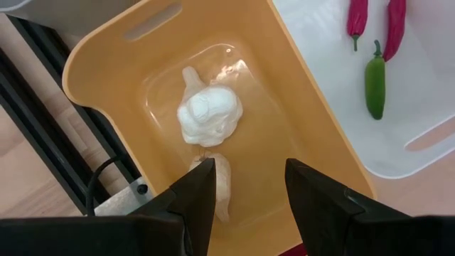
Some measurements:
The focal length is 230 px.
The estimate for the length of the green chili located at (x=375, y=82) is 3 in.
